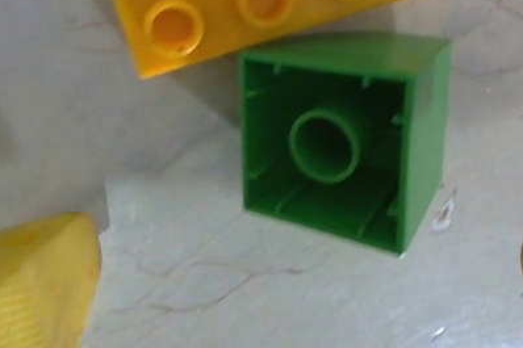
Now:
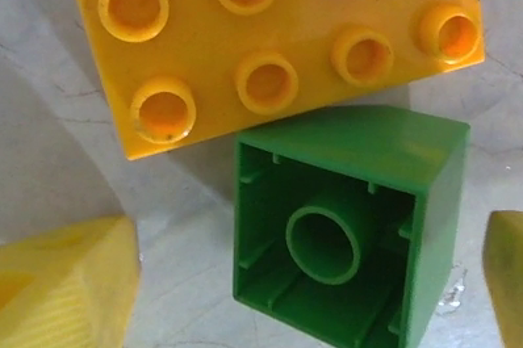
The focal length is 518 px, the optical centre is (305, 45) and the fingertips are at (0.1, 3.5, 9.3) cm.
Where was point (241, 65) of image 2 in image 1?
out of view
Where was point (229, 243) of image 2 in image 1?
[237, 163]
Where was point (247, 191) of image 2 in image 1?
[252, 106]
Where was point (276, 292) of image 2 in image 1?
[283, 199]
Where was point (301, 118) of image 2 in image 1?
[297, 39]
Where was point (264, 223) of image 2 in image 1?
[269, 136]
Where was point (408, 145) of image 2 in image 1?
[395, 50]
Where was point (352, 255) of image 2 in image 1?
[352, 150]
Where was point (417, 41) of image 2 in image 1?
out of view
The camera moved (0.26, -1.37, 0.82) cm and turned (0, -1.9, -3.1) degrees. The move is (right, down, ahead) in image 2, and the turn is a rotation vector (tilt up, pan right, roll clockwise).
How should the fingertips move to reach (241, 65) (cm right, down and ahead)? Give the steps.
Match in image 1: out of view, so can't triangulate
Depth by eye: about 7.8 cm
Right of the camera = (x - centre x) * depth / focal length = (241 - 305) * 7.8 / 518 = -1.0 cm
Down from the camera = (y - centre y) * depth / focal length = (65 - 45) * 7.8 / 518 = 0.3 cm
Offset = (right, down, depth) - fingertips = (-1.0, 0.3, 7.8) - (0.1, 3.5, 9.3) = (-1.1, -3.2, -1.5) cm
Between the fingers? no
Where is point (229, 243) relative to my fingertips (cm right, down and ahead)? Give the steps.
Match in image 1: (237, 163)
Lens distortion: small
Corrected for the turn = (237, 163) rotated by (0, 1.9, 3.1) degrees = (248, 159)
Disparity in y = 159 - 243 = -84 px
Pixels from centre = 159 - 45 = 114 px
Depth = (focal length * move down - pixels from centre * move ahead) / disparity = (518 * (-1.37) - 114 * 0.82) / (-84) = (-709.66 - 93.48) / (-84) = -803.14 / (-84) = 9.6 cm
Right of the camera = (x - centre x) * depth / focal length = (229 - 305) * 9.6 / 518 = -1.4 cm
Down from the camera = (y - centre y) * depth / focal length = (243 - 45) * 9.6 / 518 = 3.7 cm
Offset = (right, down, depth) - fingertips = (-1.4, 3.7, 9.6) - (0.1, 3.5, 9.3) = (-1.5, 0.2, 0.3) cm
Between the fingers? yes
